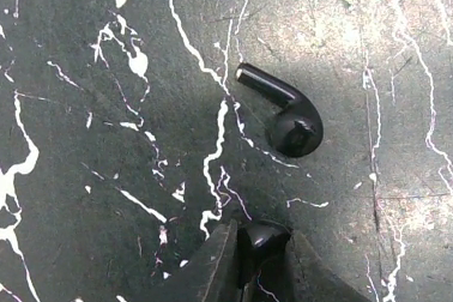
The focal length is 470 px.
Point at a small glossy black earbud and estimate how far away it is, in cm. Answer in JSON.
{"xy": [295, 134], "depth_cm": 13.5}
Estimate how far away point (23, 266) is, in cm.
15.5
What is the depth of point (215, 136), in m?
0.15
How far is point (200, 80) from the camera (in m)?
0.14
